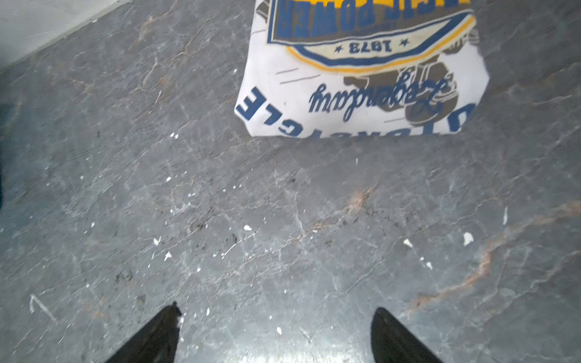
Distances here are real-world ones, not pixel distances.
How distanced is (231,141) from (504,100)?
0.867 feet

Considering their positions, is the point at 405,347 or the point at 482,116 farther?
the point at 482,116

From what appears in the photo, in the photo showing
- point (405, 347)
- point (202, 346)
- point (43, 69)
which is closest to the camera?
point (405, 347)

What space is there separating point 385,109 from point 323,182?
0.279 feet

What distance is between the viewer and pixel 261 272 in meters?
0.24

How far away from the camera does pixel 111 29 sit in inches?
12.80

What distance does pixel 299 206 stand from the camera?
240mm

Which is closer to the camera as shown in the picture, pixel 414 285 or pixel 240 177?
pixel 414 285

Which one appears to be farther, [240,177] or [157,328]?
[240,177]

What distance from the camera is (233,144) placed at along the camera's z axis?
0.26m

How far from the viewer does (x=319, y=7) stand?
21.5cm

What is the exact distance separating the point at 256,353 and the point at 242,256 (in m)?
0.10

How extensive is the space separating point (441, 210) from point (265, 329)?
0.21m

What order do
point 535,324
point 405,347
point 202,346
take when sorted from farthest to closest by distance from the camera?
1. point 202,346
2. point 535,324
3. point 405,347

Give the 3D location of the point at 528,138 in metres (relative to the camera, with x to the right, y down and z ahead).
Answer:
(0.201, -0.034, 0.207)

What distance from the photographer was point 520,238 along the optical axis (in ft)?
0.66

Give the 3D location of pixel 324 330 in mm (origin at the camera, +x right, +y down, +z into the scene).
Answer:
(33, 138, 222)

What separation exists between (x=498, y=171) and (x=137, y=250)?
0.40 meters

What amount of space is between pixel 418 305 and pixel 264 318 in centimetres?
15.0

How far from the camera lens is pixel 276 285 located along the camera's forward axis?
236mm

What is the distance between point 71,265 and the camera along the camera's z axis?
0.30 metres

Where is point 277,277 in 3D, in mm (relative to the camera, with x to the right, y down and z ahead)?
(-15, 96, 237)

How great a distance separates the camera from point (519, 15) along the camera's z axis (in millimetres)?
218
